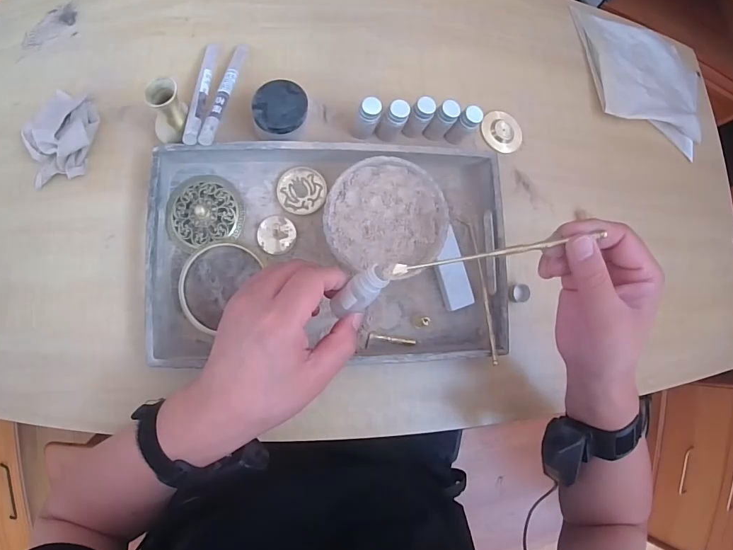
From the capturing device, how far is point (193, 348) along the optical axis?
344 millimetres

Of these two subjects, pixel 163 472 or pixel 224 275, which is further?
pixel 224 275

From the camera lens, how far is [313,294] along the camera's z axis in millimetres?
274

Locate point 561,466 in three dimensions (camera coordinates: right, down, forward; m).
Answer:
(0.150, 0.148, 0.287)

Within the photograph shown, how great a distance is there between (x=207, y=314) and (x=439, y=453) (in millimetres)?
363

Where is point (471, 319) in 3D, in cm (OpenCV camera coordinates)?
(9.7, 4.1, 39.4)

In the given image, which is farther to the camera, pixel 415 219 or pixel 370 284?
pixel 415 219

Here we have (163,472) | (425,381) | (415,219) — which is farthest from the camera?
(425,381)

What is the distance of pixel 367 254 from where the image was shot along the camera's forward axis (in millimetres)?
333

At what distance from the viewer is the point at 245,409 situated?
253mm

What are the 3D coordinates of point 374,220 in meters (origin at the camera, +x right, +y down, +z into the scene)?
(0.006, -0.042, 0.333)

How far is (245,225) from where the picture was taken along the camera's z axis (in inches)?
14.24

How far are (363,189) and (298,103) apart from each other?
97 millimetres

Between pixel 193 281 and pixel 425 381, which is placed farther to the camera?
pixel 425 381

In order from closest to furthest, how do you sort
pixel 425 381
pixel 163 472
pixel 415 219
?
pixel 163 472 → pixel 415 219 → pixel 425 381

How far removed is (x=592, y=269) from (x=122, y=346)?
0.37m

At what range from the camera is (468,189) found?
0.40m

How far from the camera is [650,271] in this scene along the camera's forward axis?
23.5 cm

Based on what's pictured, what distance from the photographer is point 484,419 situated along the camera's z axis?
40.8 centimetres

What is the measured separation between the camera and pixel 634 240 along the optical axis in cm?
23.6

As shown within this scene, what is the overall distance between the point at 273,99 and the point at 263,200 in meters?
0.09

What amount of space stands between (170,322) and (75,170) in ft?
0.56

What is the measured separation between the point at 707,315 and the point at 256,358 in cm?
55.6
